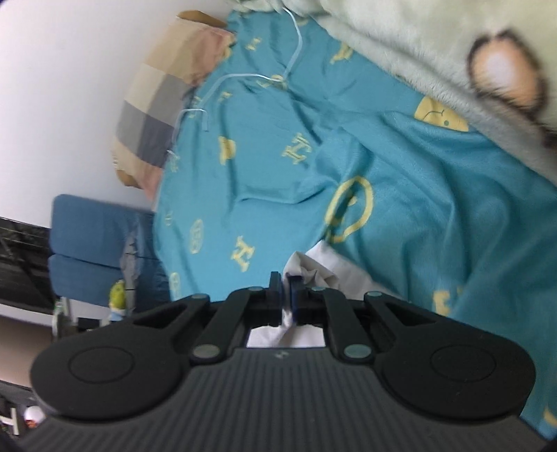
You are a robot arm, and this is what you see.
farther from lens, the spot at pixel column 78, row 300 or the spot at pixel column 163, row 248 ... the spot at pixel column 78, row 300
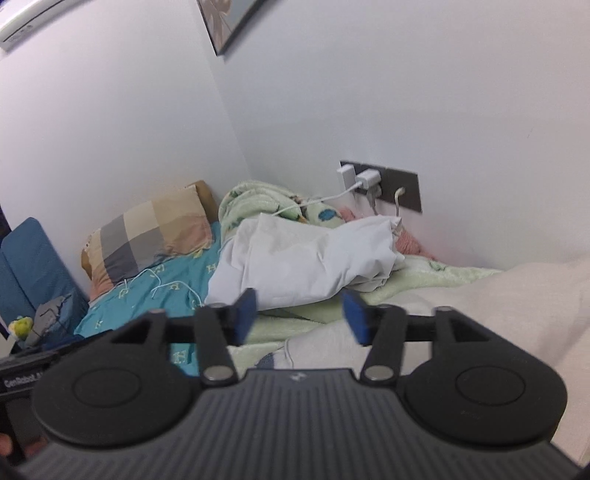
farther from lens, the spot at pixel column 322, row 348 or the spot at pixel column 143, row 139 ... the spot at pixel column 143, row 139
